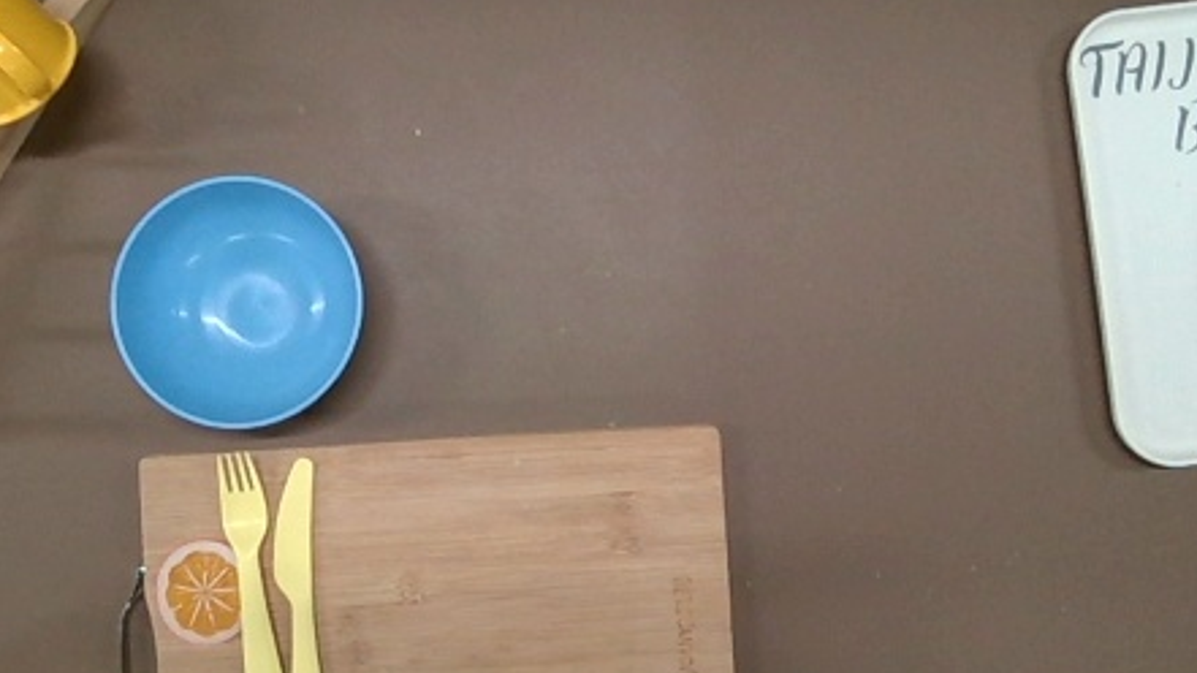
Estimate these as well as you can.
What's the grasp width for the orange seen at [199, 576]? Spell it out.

forty-seven millimetres

